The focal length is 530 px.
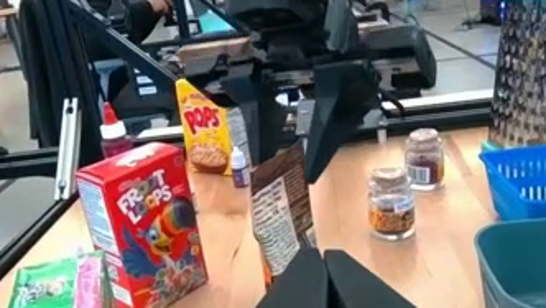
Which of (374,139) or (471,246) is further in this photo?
(374,139)

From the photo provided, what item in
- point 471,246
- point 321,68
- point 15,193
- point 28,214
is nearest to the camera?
point 321,68

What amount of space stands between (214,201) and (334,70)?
0.305m

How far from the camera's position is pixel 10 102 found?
400.8cm

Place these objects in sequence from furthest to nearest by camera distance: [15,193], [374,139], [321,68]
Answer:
[15,193], [374,139], [321,68]

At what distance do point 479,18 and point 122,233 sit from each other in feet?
16.915

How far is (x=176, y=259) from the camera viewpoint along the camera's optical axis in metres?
0.425

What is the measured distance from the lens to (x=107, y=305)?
0.244 m

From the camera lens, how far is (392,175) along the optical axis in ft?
1.539

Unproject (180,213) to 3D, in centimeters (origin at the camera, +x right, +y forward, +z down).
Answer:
(-7.3, 42.1, 4.7)

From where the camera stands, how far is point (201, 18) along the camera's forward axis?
2.374 metres

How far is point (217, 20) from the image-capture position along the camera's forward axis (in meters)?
2.366

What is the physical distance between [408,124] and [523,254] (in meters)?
0.401

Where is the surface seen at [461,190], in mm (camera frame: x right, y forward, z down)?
(197, 556, 38)

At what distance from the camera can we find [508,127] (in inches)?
24.65

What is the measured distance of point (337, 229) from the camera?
51.4cm

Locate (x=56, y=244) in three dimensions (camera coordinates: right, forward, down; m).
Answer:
(-0.234, 0.573, 0.098)

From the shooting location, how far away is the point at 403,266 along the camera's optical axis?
0.435m

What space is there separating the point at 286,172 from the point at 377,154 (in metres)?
0.346

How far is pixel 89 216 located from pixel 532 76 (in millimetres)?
471

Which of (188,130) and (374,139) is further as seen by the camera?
(374,139)

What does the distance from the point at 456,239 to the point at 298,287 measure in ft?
1.360

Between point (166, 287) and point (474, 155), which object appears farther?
point (474, 155)
